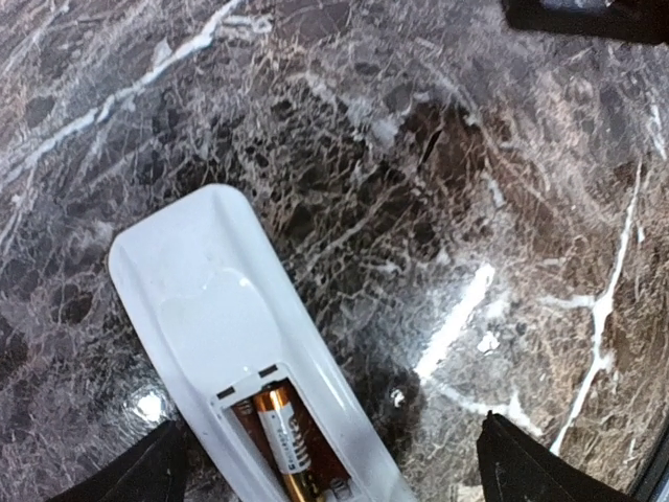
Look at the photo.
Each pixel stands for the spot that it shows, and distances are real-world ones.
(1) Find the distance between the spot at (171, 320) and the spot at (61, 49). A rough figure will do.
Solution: 14 centimetres
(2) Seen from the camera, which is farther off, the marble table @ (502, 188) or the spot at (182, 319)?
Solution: the marble table @ (502, 188)
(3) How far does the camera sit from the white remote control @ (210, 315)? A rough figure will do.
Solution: 9 centimetres
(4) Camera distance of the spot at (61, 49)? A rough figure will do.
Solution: 11 centimetres
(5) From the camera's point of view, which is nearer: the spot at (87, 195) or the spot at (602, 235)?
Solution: the spot at (87, 195)
